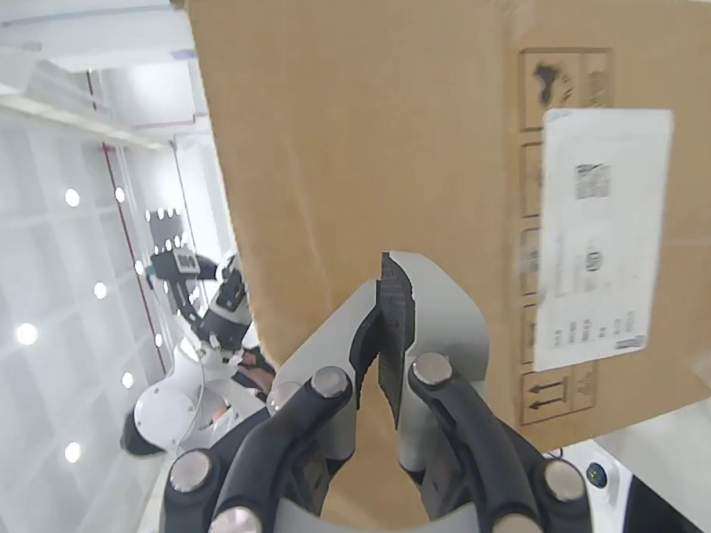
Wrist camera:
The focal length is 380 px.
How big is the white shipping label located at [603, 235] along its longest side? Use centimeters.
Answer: Around 13.0 centimetres long.
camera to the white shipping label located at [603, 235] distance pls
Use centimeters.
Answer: Approximately 18.7 centimetres.
